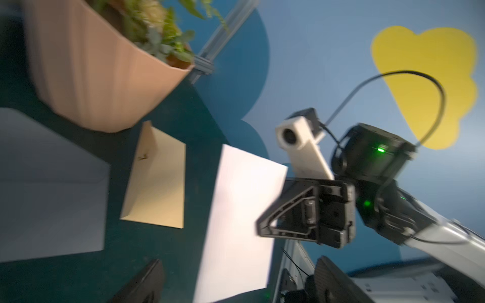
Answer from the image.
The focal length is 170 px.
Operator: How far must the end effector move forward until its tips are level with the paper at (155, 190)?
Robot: 7.6 inches
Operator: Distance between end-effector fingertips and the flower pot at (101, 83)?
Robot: 10.2 inches
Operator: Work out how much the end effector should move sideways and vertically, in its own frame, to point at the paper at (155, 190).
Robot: 6.0 inches left, 3.7 inches down
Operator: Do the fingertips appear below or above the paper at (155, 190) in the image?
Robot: below
